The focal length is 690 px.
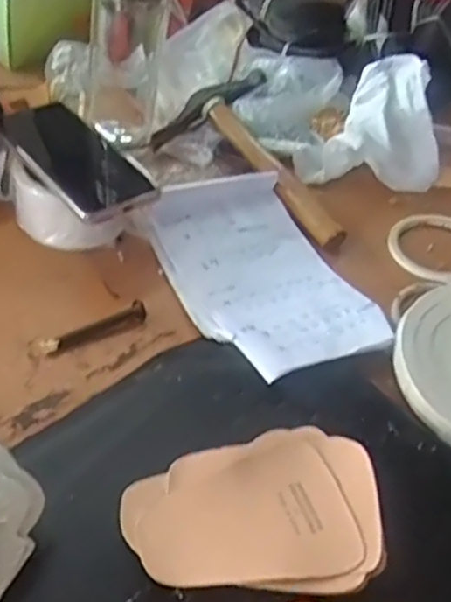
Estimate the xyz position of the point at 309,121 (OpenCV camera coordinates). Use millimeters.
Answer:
(96, -204, 793)

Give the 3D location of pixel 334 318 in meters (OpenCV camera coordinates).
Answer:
(0.089, 0.014, 0.559)

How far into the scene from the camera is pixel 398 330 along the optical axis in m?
0.54

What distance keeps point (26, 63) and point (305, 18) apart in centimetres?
34.2

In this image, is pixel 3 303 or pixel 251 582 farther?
pixel 3 303

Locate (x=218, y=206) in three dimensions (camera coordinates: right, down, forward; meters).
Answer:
(-0.007, -0.087, 0.638)

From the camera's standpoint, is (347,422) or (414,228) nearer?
(347,422)

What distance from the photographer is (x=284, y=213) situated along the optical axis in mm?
658

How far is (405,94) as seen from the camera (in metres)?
0.69

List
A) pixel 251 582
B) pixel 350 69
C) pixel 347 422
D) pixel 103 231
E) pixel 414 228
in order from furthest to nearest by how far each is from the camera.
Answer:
pixel 350 69 > pixel 414 228 > pixel 103 231 > pixel 347 422 > pixel 251 582

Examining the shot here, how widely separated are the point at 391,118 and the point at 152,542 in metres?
0.49

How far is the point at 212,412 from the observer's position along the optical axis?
470mm

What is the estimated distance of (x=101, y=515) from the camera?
1.327 ft

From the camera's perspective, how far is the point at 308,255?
63.0 centimetres

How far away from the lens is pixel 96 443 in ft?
1.46

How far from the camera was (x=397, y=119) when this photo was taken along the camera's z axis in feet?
2.27

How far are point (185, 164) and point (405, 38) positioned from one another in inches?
12.19

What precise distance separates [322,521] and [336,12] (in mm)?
636

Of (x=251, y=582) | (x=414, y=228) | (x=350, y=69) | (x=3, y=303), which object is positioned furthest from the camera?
(x=350, y=69)

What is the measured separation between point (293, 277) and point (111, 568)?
0.31m

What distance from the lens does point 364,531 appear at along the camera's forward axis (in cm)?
39.7

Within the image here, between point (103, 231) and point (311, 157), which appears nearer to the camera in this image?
point (103, 231)

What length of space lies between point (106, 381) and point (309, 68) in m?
0.42
